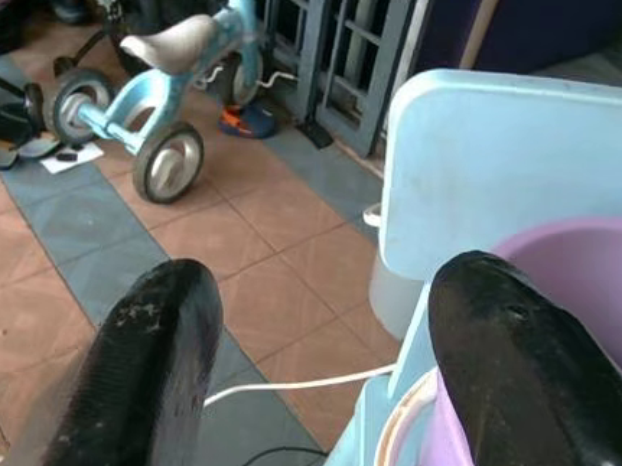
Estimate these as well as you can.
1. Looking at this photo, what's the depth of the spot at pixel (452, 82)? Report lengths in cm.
45 centimeters
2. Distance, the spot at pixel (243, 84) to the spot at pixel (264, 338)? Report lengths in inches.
27 inches
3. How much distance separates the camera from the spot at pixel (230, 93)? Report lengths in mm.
1456 millimeters
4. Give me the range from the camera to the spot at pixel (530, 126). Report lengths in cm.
46 centimeters
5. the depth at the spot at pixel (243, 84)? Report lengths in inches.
57 inches
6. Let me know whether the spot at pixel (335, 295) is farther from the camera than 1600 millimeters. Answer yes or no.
no
